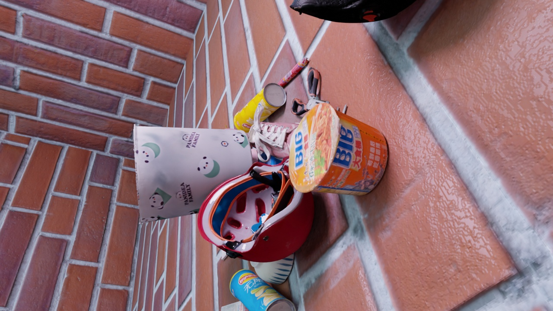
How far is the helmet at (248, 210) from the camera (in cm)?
79.9
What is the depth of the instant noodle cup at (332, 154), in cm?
66.2
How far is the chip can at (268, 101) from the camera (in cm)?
113.3
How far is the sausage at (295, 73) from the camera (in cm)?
103.7
